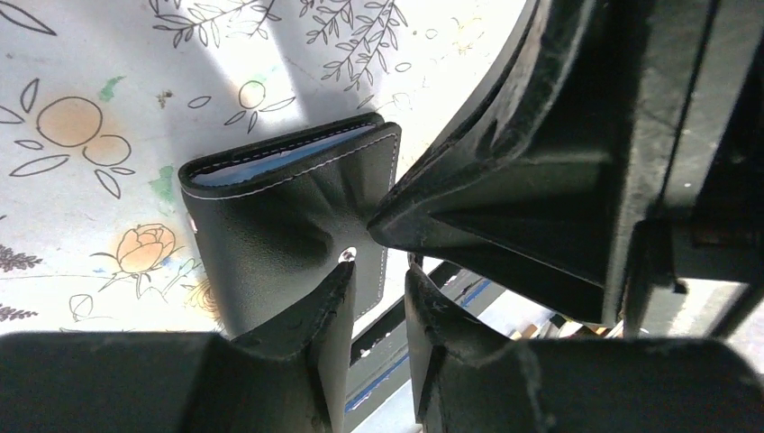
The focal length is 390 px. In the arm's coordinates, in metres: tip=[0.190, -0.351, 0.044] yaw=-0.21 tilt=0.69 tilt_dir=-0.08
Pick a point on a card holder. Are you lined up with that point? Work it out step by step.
Card holder: at (282, 194)
Spot straight below the gripper: (353, 244)
Offset right in the image ~ -0.025 m
Offset up in the image ~ 0.042 m
Image right, in the arm's axes = (cos(yaw), sin(yaw)) = (cos(-0.21), sin(-0.21)) = (0.978, -0.208)
Image up, in the arm's axes = (-sin(yaw), cos(yaw)) = (0.208, 0.978)
Move = offset right * image right + offset up * image up = -0.025 * (0.978, -0.208) + 0.042 * (0.208, 0.978) = (-0.016, 0.046) m
Goal = tip + move = (0.190, -0.351) + (-0.016, 0.046) = (0.174, -0.305) m
Length of the move = sqrt((-0.016)**2 + 0.046**2) = 0.049 m
Lined up (within 0.02 m)? 0.049 >= 0.02, so no
